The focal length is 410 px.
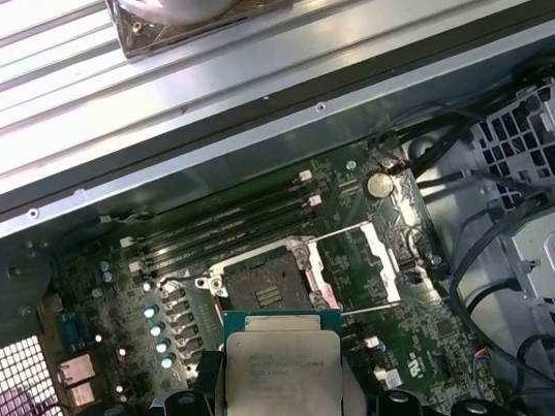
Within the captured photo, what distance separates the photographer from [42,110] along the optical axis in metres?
0.353

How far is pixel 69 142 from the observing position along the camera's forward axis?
35.0 centimetres

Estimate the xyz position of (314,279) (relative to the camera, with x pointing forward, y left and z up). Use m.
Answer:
(0.317, -0.028, -0.055)

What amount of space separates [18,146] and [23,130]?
0.048ft

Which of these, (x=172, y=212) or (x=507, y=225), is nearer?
(x=507, y=225)

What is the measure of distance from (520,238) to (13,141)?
397 millimetres

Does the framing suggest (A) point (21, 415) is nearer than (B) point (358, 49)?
Yes

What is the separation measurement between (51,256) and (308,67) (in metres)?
0.256

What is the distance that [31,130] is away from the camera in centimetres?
35.0

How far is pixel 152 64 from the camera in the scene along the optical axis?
0.361 m

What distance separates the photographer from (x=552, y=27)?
0.191m

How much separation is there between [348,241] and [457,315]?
0.103 metres

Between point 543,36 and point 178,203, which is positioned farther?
point 178,203

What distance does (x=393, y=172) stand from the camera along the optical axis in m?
0.334

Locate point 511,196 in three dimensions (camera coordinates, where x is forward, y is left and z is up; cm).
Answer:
(32.9, -18.3, 0.9)

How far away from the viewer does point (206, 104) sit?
35.5 cm

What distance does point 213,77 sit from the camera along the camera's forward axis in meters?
0.360

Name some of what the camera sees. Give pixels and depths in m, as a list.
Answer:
- memory sticks (214, 229): 0.327 m
- cpu (281, 377): 0.153 m
